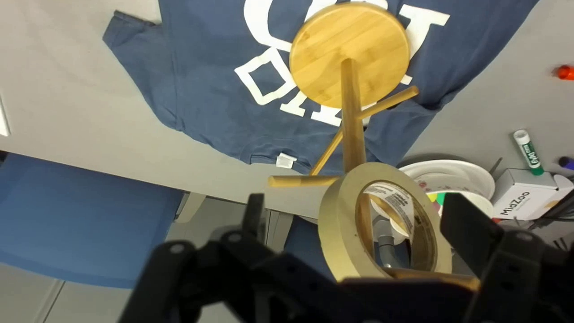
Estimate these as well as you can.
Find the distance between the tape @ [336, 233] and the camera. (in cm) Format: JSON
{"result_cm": 22.2}

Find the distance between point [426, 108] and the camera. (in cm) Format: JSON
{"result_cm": 48.1}

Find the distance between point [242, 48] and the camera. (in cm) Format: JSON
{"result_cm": 46.5}

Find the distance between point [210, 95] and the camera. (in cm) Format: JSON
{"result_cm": 54.1}

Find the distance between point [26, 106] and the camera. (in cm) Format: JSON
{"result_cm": 60.5}

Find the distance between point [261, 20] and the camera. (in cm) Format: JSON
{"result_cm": 42.7}

